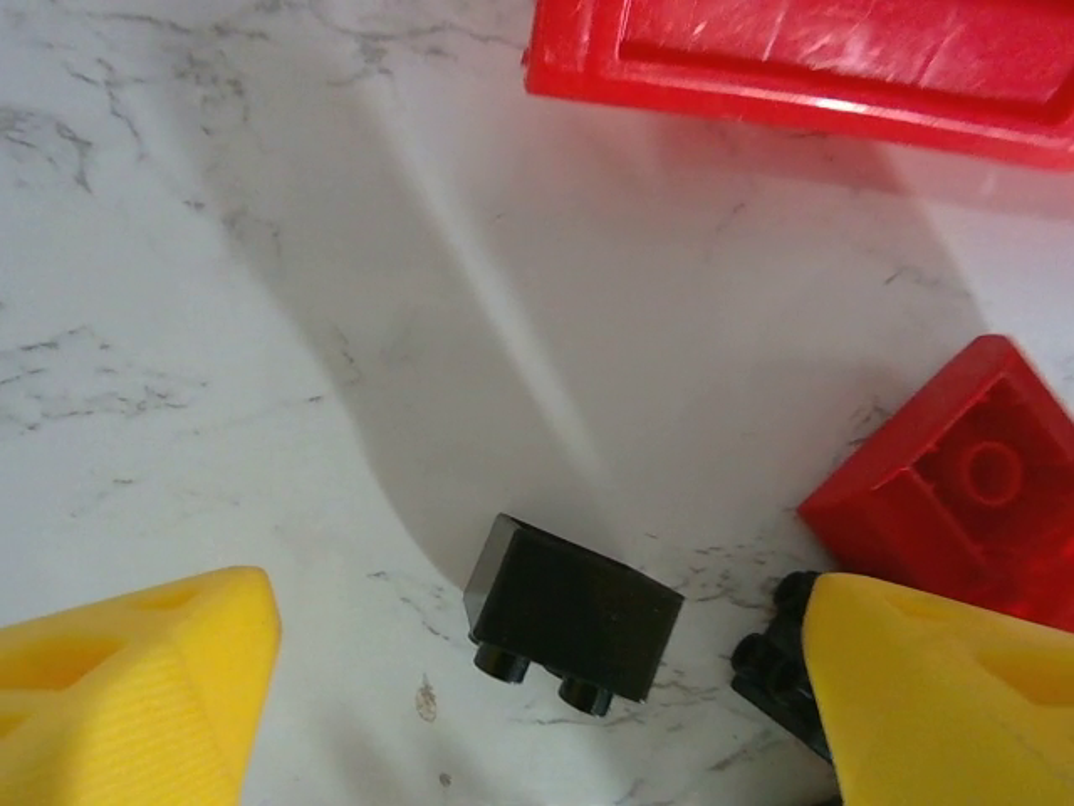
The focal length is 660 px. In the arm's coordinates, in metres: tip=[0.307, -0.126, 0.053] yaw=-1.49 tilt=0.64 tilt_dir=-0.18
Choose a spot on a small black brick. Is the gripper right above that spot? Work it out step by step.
Small black brick: at (574, 605)
Going straight down, the gripper lands at: (526, 589)
Error right in the picture ≈ 0.009 m
Error up in the picture ≈ -0.003 m
Picture right, in the arm's axes = (cos(yaw), sin(yaw)) = (cos(-1.49), sin(-1.49)) = (0.081, -0.997)
Picture up, in the arm's axes = (-sin(yaw), cos(yaw)) = (0.997, 0.081)
Move = error right × picture right + error up × picture up = 0.009 × (0.081, -0.997) + (-0.003) × (0.997, 0.081) = (-0.002, -0.009) m
New position = tip + move = (0.307, -0.126) + (-0.002, -0.009) = (0.305, -0.135) m
Length of the move = √((-0.002)² + (-0.009)²) = 0.009 m
Lined up (within 0.02 m)? 0.009 < 0.02, so yes
